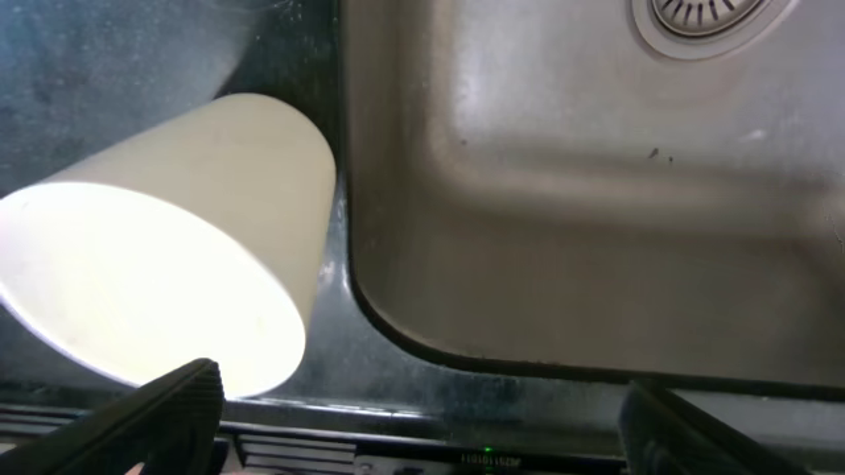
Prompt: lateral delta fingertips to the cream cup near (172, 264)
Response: 6.2 cm left

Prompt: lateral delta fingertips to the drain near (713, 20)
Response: 17.9 cm right

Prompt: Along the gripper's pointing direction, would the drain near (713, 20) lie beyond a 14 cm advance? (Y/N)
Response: Y

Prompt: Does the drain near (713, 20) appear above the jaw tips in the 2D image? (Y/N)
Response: Y

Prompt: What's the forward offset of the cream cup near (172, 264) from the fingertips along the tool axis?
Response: 1.4 cm

